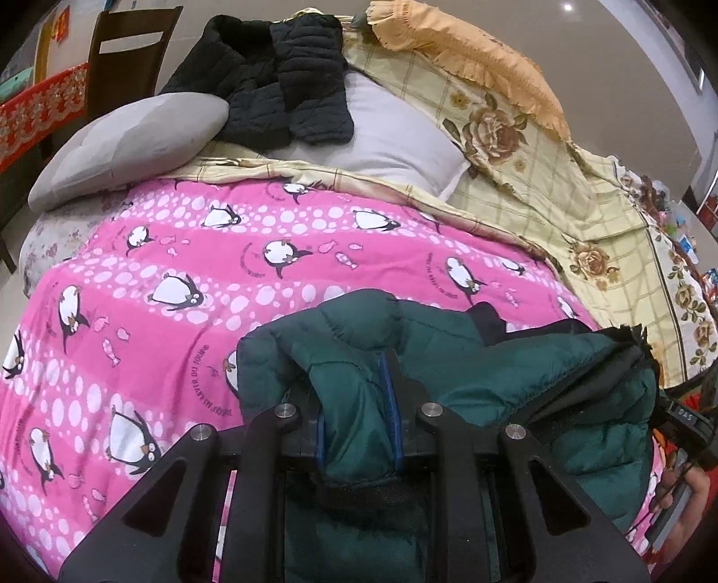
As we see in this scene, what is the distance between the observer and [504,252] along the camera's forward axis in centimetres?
35.8

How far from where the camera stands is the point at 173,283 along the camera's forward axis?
0.219 meters

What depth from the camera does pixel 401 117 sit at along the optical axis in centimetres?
53.8

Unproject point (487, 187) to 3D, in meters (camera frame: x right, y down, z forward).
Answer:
(0.380, -0.307, 0.692)

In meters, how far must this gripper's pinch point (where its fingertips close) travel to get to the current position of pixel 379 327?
0.044

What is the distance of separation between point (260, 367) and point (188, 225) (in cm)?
25.9

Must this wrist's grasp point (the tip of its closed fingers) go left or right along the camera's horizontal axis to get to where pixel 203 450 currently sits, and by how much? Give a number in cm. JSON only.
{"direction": "left", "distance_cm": 4.2}

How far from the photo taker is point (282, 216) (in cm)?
33.3

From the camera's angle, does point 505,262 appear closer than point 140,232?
No

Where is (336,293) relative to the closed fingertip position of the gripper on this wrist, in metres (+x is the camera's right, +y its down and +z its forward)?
(-0.016, -0.034, 0.109)

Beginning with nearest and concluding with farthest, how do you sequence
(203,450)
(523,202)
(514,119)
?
(203,450) → (514,119) → (523,202)

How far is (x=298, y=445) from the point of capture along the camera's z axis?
2.75 inches

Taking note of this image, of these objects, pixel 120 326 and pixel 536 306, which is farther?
pixel 536 306

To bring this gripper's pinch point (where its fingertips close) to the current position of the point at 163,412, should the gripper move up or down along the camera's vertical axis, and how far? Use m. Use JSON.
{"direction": "down", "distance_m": 0.052}

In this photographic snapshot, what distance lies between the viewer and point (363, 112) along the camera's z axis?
1.682ft

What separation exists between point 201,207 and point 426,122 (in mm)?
556

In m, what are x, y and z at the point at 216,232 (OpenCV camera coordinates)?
(-0.164, -0.072, 0.290)

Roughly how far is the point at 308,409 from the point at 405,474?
0.125 ft

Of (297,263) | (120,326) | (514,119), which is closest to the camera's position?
(120,326)

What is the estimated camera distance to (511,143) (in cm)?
62.3

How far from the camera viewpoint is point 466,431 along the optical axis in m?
0.069

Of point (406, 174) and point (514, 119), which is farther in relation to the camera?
point (514, 119)

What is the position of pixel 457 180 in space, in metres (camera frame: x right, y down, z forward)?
(0.259, -0.286, 0.626)

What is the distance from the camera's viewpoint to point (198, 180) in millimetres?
338

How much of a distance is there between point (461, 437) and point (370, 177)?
382 millimetres

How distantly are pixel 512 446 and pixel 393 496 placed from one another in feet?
0.148

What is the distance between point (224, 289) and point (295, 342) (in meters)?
0.160
